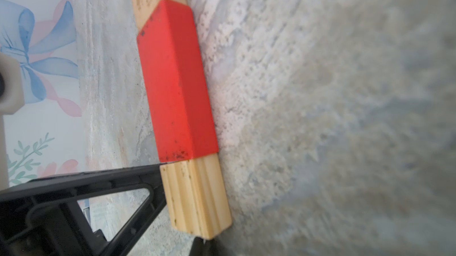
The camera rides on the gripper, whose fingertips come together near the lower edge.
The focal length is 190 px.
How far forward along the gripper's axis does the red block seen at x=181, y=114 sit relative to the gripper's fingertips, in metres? 0.009 m
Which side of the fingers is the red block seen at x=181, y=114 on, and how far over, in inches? 0.4 in left
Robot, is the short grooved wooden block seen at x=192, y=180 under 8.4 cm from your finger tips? Yes
